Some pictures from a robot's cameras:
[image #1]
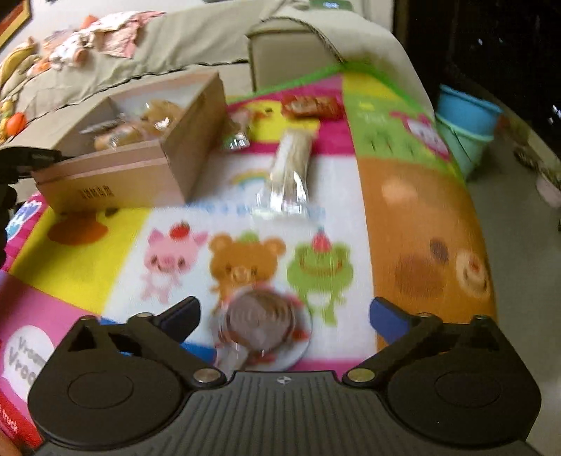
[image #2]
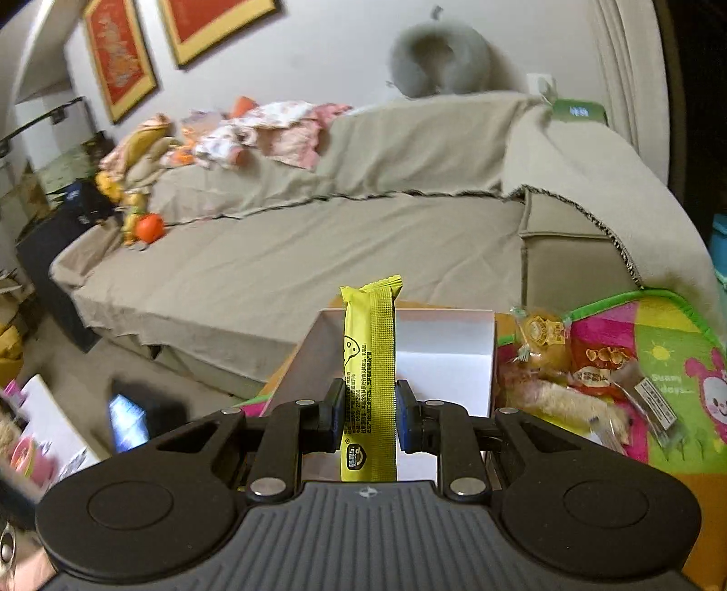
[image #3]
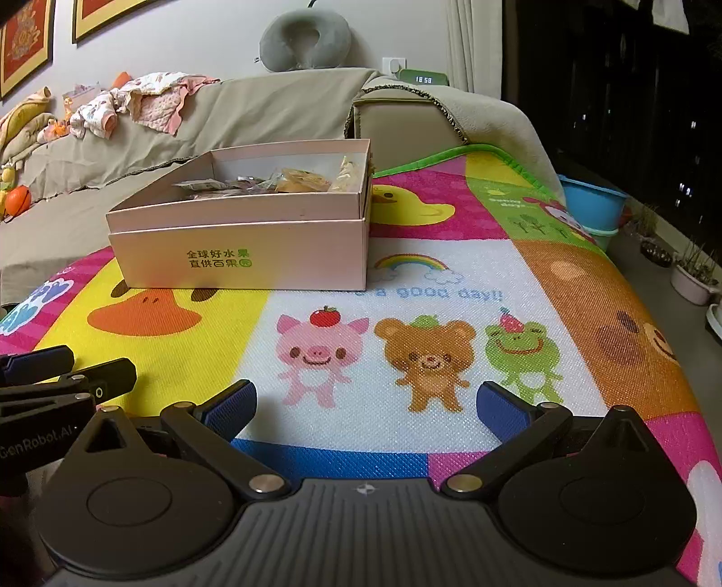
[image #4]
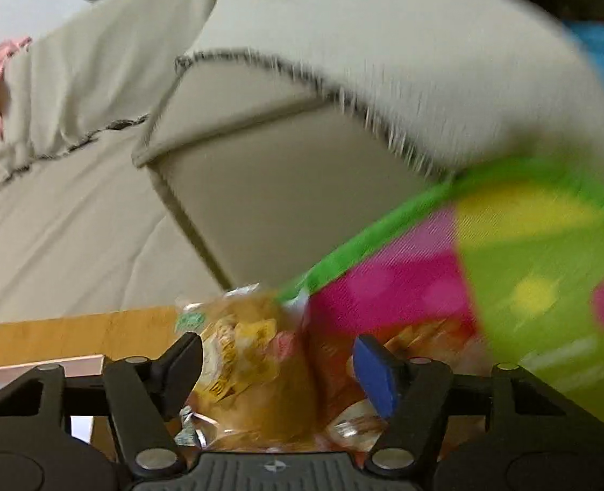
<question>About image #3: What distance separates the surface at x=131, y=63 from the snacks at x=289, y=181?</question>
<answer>Roughly 147.6 cm.</answer>
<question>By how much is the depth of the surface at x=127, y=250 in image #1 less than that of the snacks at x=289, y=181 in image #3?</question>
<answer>9.3 cm.</answer>
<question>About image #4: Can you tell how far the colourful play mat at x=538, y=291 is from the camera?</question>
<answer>Roughly 18.6 cm.</answer>
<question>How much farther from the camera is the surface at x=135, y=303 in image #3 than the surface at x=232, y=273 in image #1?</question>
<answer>3.3 cm.</answer>
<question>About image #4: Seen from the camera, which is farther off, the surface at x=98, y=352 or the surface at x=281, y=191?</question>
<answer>The surface at x=98, y=352.</answer>
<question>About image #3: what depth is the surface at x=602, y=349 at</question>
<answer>Roughly 16.9 cm.</answer>
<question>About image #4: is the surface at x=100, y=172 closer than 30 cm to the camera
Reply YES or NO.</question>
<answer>NO.</answer>
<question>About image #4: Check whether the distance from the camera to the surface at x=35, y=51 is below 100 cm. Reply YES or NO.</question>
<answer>YES.</answer>
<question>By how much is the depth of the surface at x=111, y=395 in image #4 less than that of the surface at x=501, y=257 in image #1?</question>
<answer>72.4 cm.</answer>
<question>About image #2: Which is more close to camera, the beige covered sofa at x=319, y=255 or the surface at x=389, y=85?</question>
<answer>The beige covered sofa at x=319, y=255.</answer>
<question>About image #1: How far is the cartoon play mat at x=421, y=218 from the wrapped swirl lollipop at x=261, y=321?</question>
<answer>Roughly 15.5 cm.</answer>
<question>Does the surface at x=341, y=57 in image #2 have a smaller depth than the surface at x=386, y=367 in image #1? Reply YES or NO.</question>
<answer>NO.</answer>
